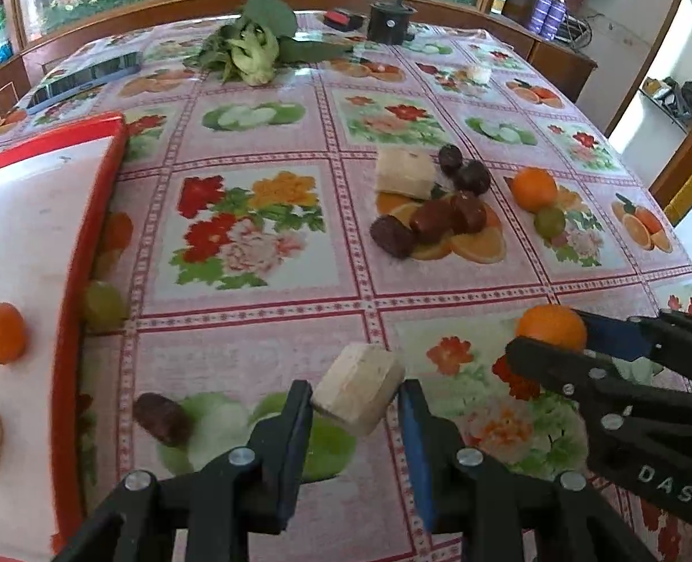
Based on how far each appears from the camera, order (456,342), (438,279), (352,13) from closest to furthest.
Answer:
1. (456,342)
2. (438,279)
3. (352,13)

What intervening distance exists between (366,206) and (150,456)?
0.18 metres

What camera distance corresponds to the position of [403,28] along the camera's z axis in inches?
16.20

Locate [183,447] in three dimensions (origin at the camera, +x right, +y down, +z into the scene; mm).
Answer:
(-69, 69, 124)

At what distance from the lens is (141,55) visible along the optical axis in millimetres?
353

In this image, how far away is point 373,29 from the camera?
16.56 inches

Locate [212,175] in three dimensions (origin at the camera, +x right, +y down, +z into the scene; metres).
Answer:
(-0.090, -0.072, 0.217)

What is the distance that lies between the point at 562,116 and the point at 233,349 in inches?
18.41

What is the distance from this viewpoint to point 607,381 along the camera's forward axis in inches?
3.66

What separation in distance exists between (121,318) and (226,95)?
0.771 feet

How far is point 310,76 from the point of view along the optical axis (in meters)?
0.32

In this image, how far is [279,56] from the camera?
0.34m

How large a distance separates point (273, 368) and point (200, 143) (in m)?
0.18

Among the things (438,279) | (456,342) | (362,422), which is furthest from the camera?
(438,279)

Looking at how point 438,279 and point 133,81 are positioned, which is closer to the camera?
point 438,279

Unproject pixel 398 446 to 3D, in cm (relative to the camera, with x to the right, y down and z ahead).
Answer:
(2.2, 7.0, 13.6)

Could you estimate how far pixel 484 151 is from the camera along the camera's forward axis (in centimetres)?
27.7

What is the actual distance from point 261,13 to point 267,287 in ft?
1.19

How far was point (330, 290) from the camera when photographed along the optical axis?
17.7 cm

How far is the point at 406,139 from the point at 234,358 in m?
0.21

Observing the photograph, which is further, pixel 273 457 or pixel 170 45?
pixel 170 45

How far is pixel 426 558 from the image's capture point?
0.11 meters

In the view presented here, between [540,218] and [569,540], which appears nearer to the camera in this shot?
[569,540]
